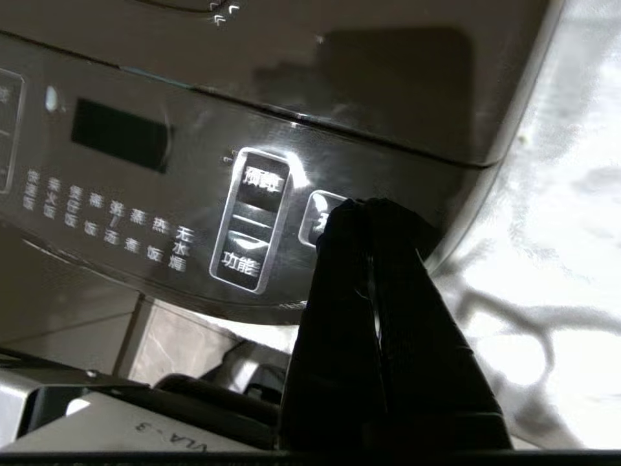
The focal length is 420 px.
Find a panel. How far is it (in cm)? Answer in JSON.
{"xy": [111, 136], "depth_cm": 17.2}
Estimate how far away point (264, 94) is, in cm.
15.5
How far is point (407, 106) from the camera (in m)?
0.143
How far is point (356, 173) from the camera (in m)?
0.148
